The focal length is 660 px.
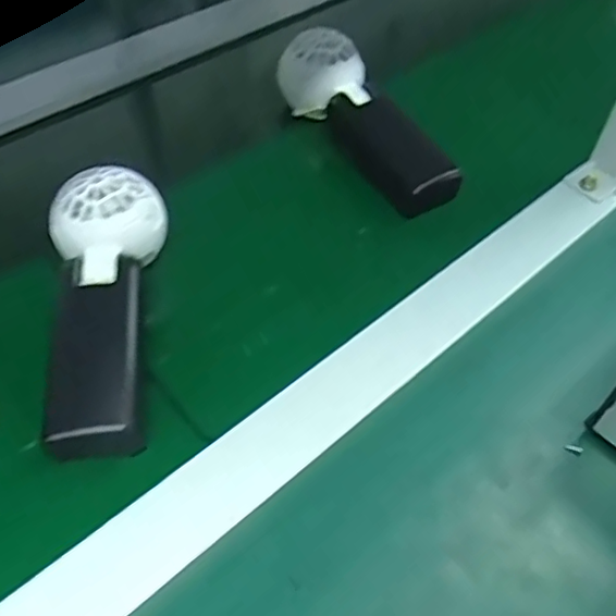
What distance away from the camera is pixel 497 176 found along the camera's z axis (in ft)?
3.643

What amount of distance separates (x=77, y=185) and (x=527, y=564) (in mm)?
306

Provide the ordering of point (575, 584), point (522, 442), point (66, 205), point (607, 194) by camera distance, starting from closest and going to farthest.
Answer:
point (575, 584)
point (522, 442)
point (66, 205)
point (607, 194)

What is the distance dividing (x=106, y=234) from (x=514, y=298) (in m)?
0.234

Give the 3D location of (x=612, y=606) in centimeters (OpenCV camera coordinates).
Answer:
(13.6, 13.4, 29.5)

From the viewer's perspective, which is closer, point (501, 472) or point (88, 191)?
point (501, 472)

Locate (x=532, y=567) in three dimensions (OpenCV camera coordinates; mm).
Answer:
(105, 121, 307)

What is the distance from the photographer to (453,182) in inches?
17.59

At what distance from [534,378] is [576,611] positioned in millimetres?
116

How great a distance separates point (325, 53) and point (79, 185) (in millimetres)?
204

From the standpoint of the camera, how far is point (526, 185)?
104.5 centimetres

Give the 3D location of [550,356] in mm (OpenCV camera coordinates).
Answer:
(136, 27, 369)

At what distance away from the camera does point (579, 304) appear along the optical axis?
40.1 centimetres

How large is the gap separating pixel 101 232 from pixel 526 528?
26.8 centimetres

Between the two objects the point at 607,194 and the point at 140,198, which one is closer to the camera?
the point at 140,198

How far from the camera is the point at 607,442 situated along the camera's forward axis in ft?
1.095

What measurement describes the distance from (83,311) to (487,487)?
0.225 m

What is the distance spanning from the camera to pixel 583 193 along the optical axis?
1.508 feet

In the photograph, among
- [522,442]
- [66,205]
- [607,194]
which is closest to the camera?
[522,442]

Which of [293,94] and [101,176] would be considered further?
[293,94]

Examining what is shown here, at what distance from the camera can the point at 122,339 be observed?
336 mm

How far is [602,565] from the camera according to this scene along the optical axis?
0.303 metres

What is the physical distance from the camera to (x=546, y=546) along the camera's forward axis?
309 mm
